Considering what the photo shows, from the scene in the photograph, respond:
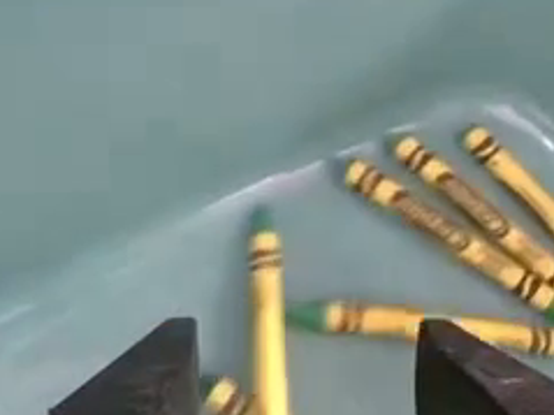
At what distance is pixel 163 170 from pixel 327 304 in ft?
0.22

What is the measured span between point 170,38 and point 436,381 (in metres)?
0.10

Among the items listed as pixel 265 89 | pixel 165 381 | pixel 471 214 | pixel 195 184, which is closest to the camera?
pixel 165 381

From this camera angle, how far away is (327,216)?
0.25m

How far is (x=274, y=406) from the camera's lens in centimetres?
21.4

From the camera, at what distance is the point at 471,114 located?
27.0 cm

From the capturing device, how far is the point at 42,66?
15.2cm

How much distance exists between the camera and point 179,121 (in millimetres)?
196

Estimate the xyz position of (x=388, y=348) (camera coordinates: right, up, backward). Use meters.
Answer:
(0.035, -0.044, -0.236)

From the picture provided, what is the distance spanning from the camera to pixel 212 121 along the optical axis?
205 millimetres

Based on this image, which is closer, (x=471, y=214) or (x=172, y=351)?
(x=172, y=351)

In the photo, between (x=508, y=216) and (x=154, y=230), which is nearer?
(x=154, y=230)

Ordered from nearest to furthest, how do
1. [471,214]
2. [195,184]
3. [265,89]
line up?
1. [265,89]
2. [195,184]
3. [471,214]

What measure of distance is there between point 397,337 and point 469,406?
0.15 metres

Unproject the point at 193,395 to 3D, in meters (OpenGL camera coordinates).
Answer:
(-0.011, -0.024, -0.095)

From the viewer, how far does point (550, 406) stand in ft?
0.26

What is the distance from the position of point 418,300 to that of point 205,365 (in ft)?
0.23

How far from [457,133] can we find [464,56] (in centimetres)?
2.8

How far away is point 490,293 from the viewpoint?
9.74 inches

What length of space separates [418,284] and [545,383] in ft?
0.53

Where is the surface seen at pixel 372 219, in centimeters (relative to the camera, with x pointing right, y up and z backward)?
(3.1, -0.4, -25.1)

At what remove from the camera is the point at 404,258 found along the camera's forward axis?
24.8 centimetres
